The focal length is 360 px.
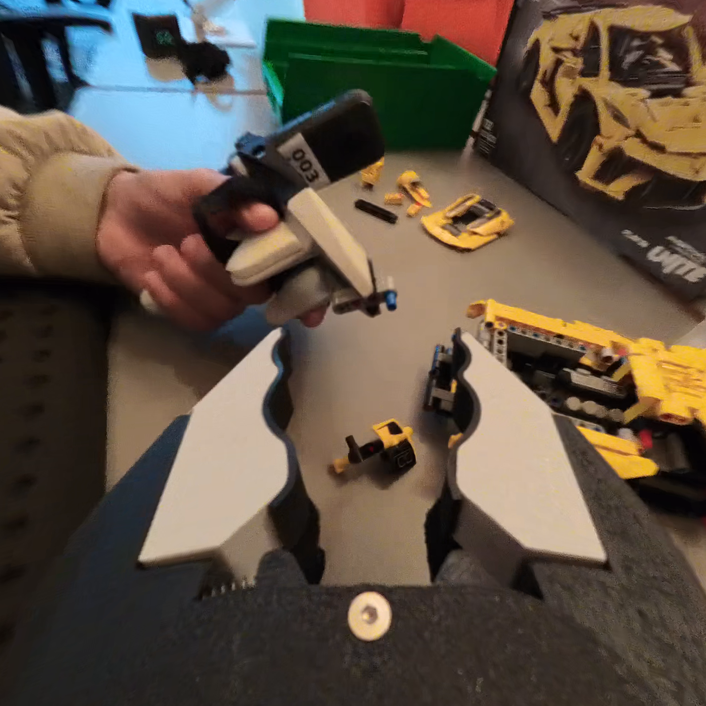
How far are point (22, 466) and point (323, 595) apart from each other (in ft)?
0.67

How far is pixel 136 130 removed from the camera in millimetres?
505

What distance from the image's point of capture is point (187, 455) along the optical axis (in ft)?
0.27

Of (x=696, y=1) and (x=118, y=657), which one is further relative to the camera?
(x=696, y=1)

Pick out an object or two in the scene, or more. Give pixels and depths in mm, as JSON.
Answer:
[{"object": "black rod", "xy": [375, 211], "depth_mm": 409}, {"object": "yellow roof panel", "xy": [467, 223], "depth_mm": 416}, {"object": "grey table", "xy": [365, 382], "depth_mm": 257}, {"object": "blue pin", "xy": [392, 301], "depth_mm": 158}, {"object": "partly built yellow brick car", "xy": [619, 396], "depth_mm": 201}, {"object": "green bin", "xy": [388, 82], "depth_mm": 468}]

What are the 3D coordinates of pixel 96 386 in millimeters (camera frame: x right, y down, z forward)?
(-156, 22, 230)

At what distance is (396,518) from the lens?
0.20m

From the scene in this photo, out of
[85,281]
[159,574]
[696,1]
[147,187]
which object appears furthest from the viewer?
[696,1]

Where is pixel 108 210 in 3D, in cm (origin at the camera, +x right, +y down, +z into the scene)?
(-15.8, -9.2, 25.1)

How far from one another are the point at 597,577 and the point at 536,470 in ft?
0.07

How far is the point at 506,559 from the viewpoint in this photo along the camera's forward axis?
60 millimetres

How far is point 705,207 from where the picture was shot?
0.32 meters

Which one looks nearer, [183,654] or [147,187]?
[183,654]

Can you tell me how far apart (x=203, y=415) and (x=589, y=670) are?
0.09 metres

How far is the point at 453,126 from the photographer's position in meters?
0.53

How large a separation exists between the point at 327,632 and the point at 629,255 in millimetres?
489

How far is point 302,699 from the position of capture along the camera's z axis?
0.04m

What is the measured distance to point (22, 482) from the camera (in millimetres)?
178
